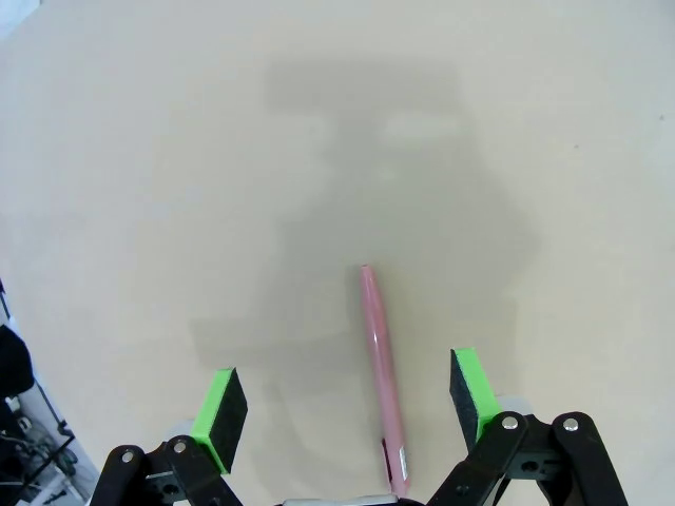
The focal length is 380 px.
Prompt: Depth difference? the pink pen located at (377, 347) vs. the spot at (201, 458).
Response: Approx. 0.082 m.

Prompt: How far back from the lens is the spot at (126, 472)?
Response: Approx. 0.079 m.

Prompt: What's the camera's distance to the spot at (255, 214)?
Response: Approx. 0.163 m.

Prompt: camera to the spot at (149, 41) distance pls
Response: Approx. 0.144 m.

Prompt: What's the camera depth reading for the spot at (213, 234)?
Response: Approx. 0.167 m.

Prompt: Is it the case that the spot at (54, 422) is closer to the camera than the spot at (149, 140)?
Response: No.

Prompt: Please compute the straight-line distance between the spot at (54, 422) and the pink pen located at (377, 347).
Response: Approx. 2.274 m.

